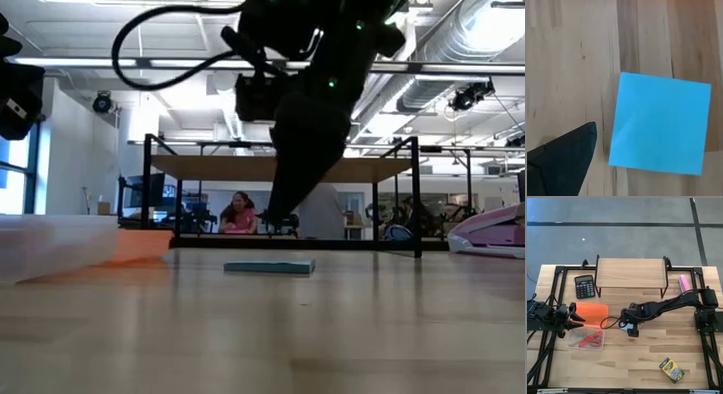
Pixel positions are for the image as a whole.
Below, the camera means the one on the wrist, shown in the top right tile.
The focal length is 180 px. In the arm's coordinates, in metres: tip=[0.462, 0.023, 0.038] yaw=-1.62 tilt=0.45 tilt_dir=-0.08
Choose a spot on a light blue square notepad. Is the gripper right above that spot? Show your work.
Light blue square notepad: at (660, 128)
Spot straight below the gripper: (659, 125)
Offset right in the picture ~ 0.000 m
Offset up in the picture ~ -0.002 m
Picture right, in the arm's axes = (cos(yaw), sin(yaw)) = (cos(-1.62), sin(-1.62)) = (-0.049, -0.999)
Picture up, in the arm's axes = (-sin(yaw), cos(yaw)) = (0.999, -0.049)
Move = offset right * picture right + offset up * picture up = 0.000 * (-0.049, -0.999) + (-0.002) * (0.999, -0.049) = (-0.002, 0.000) m
Goal = tip + move = (0.462, 0.023) + (-0.002, 0.000) = (0.460, 0.023) m
Length of the move = sqrt((-0.002)**2 + 0.000**2) = 0.002 m
Lined up (within 0.02 m)? 0.002 < 0.02, so yes
